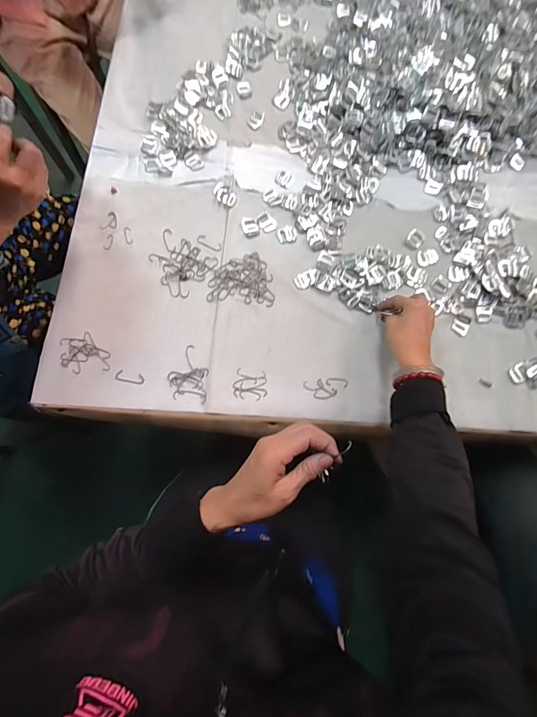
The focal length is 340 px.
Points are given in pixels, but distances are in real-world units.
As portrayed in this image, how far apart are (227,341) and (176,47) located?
24.90 inches

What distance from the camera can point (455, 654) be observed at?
234mm

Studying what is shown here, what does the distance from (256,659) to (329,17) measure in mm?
1084

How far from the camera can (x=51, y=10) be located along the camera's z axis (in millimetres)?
815

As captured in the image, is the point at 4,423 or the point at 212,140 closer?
the point at 212,140

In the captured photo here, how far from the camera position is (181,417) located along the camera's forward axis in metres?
0.508

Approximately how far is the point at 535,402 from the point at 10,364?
0.884m

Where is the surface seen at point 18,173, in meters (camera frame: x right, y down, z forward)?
(-0.306, -0.227, 0.421)

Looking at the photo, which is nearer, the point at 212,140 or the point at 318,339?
the point at 318,339

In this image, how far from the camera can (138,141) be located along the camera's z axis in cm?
62.9

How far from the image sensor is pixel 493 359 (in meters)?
0.547

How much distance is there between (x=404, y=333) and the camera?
1.534ft

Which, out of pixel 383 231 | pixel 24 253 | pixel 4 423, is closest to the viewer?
pixel 383 231

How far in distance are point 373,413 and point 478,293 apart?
275 mm

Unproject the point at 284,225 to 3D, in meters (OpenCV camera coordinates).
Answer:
(0.029, -0.230, 0.596)

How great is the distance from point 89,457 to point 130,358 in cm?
99.2

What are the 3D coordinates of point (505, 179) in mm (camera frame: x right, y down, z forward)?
(439, -331, 635)

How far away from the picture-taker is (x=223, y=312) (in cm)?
54.8

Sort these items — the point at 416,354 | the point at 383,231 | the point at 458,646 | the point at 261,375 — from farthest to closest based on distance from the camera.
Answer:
the point at 383,231, the point at 261,375, the point at 416,354, the point at 458,646

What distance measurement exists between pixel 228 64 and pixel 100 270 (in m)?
0.500

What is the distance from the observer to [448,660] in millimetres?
232

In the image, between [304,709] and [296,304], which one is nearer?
[304,709]

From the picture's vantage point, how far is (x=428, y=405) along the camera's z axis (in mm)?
434
